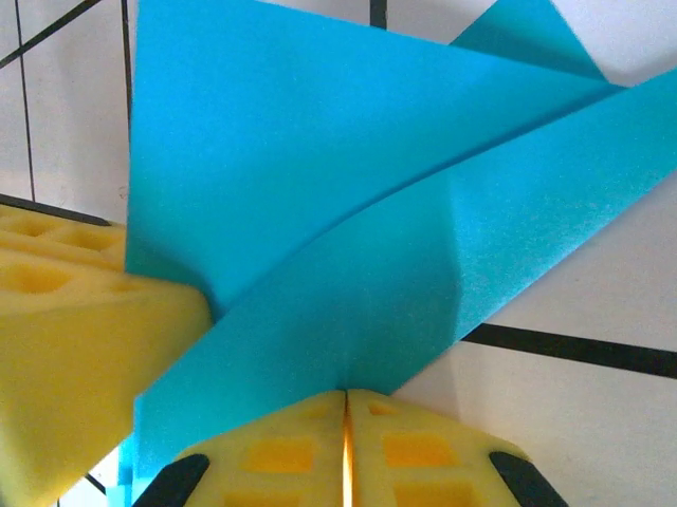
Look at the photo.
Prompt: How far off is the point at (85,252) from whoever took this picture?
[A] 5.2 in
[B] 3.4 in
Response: B

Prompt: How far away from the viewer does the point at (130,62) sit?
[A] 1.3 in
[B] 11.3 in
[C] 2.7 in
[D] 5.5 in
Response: D

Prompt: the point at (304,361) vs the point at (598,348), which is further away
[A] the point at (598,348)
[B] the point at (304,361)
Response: B

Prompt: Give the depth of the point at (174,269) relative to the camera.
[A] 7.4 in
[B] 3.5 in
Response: B

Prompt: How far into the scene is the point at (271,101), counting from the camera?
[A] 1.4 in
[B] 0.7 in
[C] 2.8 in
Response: C

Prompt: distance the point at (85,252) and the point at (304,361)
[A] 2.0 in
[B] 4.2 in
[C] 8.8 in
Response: A

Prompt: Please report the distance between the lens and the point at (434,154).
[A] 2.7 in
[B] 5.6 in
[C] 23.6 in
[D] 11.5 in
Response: A

